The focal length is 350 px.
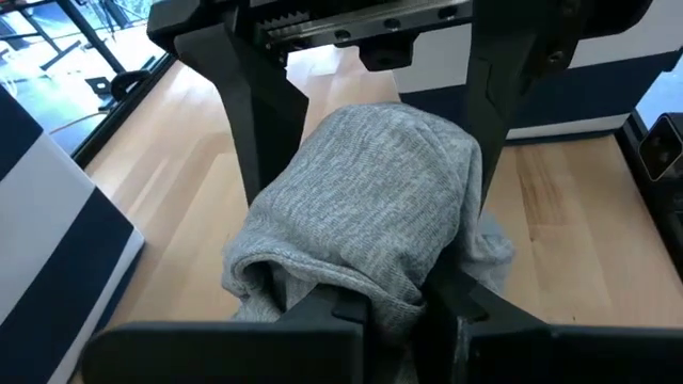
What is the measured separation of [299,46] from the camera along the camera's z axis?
0.14 m

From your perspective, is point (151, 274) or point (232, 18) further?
point (151, 274)

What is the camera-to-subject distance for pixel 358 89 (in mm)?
495

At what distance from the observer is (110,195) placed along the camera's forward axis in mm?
480

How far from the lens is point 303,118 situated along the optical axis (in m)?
0.17

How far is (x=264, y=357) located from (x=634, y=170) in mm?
390

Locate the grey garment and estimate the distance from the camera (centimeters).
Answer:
(368, 220), 8.5 centimeters

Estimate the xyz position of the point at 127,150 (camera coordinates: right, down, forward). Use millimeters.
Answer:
(-342, -69, 541)

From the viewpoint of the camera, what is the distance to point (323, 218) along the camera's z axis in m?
0.09

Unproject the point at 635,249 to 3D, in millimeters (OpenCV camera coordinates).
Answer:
(228, 43, 268)

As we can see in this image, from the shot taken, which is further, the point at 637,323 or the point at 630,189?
the point at 630,189

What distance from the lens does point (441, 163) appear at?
0.300 ft

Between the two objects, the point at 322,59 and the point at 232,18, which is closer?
the point at 232,18

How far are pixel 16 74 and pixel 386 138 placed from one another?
4114 millimetres

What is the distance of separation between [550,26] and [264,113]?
103 millimetres

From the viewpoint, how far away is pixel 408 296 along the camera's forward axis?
7.8 centimetres

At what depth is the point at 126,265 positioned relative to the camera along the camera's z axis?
372 millimetres

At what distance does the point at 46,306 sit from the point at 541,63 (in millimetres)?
387
